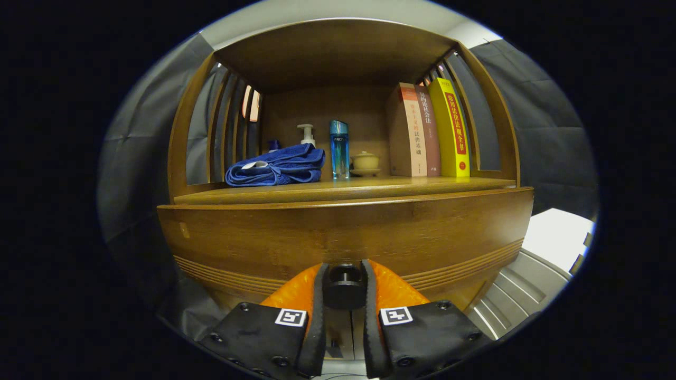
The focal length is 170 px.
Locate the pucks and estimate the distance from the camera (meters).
I can't find the pucks in this picture.
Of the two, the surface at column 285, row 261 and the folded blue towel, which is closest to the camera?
The surface at column 285, row 261 is nearer the lens.
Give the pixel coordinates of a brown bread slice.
No brown bread slice in view, so I can't say.
